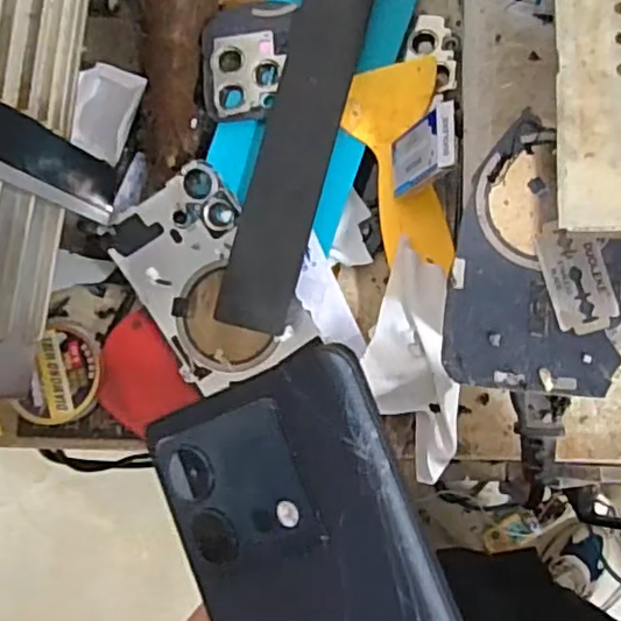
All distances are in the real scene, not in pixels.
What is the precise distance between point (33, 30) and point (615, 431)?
296mm

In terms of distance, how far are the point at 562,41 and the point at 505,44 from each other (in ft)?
0.20

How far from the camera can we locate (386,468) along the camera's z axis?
0.542 ft

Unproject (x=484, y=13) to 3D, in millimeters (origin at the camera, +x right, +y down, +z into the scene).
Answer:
(69, -118, 255)

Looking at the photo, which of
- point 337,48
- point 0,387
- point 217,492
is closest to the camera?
point 217,492

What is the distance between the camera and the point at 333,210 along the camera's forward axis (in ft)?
1.06

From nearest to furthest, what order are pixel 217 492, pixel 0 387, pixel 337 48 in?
1. pixel 217 492
2. pixel 0 387
3. pixel 337 48

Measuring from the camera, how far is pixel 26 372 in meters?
0.31

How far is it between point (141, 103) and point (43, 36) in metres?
0.06

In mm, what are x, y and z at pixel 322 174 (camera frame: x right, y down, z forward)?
(8, -65, 323)

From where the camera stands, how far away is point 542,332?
23.3cm

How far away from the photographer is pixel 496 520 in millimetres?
1256

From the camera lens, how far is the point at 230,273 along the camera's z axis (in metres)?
0.33

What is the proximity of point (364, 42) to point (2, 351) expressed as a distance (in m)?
0.21

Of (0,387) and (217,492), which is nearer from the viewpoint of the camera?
(217,492)

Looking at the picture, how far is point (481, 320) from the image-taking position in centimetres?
23.8

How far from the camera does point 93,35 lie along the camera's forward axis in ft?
1.19

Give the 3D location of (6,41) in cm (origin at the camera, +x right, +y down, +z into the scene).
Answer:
(-10.9, -10.1, 27.6)

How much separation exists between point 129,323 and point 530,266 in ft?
0.66

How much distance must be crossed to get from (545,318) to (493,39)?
0.11 meters

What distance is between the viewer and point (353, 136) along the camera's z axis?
324 millimetres
